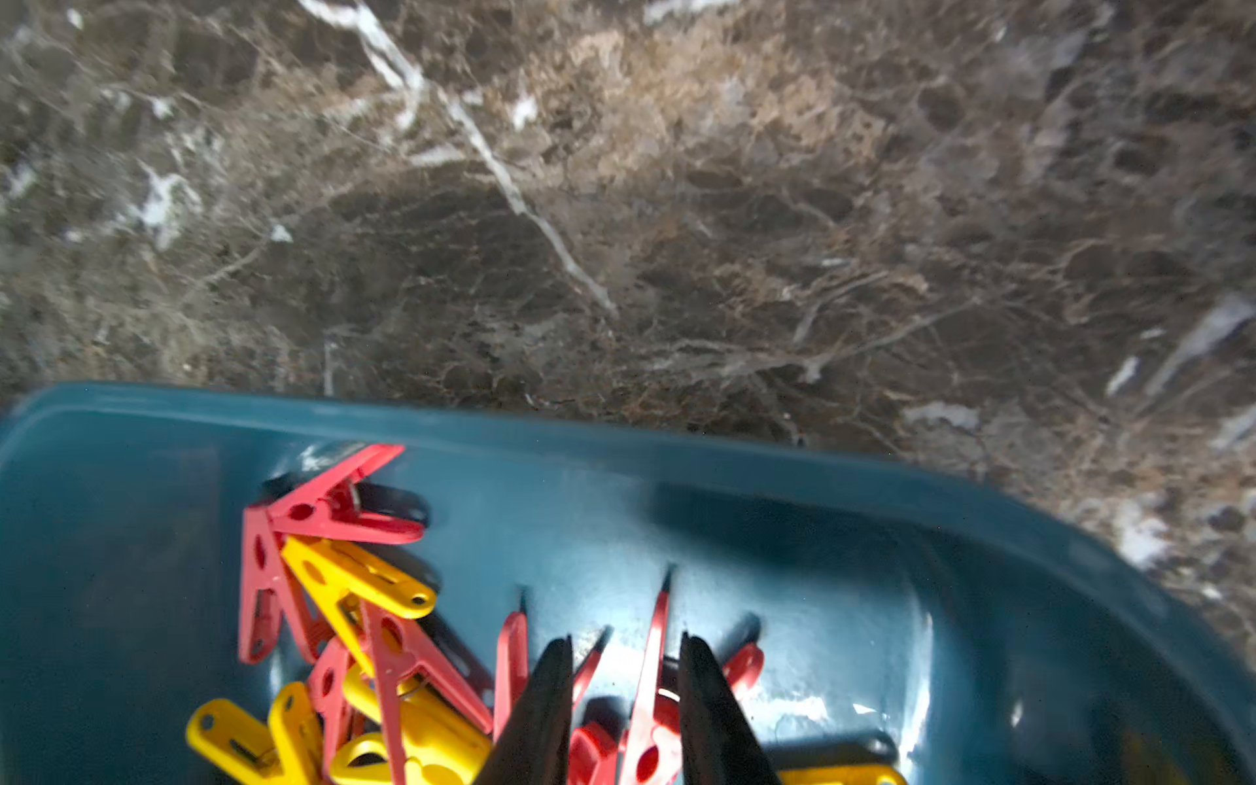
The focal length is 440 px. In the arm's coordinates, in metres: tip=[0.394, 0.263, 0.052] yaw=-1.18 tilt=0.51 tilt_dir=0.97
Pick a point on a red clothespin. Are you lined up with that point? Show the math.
Red clothespin: pixel (655, 645)
Going straight down, the gripper lands at: (657, 587)
Gap right in the image ≈ 0.001 m
Gap up in the image ≈ -0.014 m
Image right, in the arm's axes = (cos(yaw), sin(yaw)) = (cos(-1.18), sin(-1.18)) = (0.381, -0.925)
Image up, in the arm's axes = (-sin(yaw), cos(yaw)) = (0.925, 0.381)
Move = gap right * image right + gap up * image up = 0.001 * (0.381, -0.925) + (-0.014) * (0.925, 0.381) = (-0.013, -0.006) m
Goal = tip + move = (0.394, 0.263) + (-0.013, -0.006) = (0.381, 0.257) m
Distance to move = sqrt((-0.013)^2 + (-0.006)^2) = 0.014 m
Lined up (within 0.02 m)? 0.014 < 0.02, so yes
